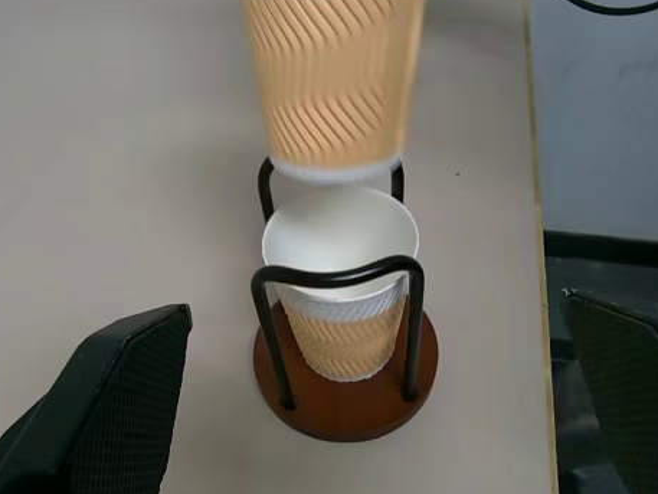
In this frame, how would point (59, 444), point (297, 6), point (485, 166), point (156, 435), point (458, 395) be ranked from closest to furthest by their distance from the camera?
1. point (59, 444)
2. point (156, 435)
3. point (297, 6)
4. point (458, 395)
5. point (485, 166)

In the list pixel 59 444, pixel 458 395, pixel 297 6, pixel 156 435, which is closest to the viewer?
pixel 59 444

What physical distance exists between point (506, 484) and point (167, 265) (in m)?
0.231

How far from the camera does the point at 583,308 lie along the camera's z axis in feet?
0.322

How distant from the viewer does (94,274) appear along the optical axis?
0.359 metres

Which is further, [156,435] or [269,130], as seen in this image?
[269,130]

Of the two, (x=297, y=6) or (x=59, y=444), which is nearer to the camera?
(x=59, y=444)

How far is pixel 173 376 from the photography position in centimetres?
9.3

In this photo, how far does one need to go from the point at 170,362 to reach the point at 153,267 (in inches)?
11.11

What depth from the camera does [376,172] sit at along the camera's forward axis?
0.225 meters

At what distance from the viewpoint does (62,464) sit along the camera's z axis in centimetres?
5.9

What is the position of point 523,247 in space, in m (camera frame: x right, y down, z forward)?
(0.121, 0.000, 0.359)

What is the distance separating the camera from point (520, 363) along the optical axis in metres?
0.308

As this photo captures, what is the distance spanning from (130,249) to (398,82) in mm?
235

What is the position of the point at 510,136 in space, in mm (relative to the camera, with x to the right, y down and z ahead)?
(134, -82, 424)

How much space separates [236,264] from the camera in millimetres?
357

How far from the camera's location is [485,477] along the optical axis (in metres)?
0.273

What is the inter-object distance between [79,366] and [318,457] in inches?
8.89

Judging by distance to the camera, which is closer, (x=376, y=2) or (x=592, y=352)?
(x=592, y=352)

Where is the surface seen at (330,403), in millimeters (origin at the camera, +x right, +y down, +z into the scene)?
(1, 79, 287)

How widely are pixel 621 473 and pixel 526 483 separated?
207 mm

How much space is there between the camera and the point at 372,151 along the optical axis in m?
0.217

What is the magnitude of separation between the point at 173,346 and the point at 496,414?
0.237 meters
